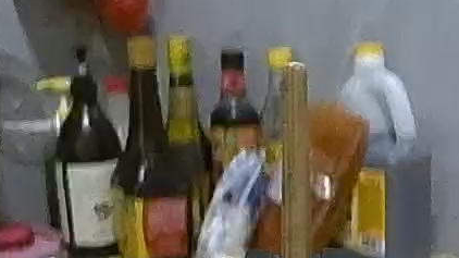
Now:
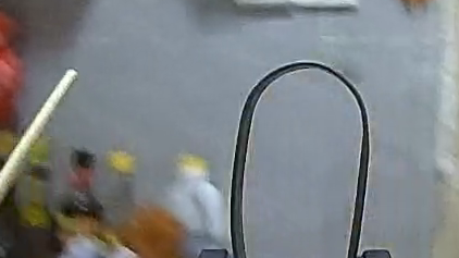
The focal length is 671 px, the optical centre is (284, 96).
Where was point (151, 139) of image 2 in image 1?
[316, 28]
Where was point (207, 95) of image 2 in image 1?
out of view
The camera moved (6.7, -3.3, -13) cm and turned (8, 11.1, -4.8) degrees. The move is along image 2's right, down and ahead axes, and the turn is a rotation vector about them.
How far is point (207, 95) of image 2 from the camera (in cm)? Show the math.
Match in image 1: out of view, so can't triangulate
Depth ≈ 92.8 cm
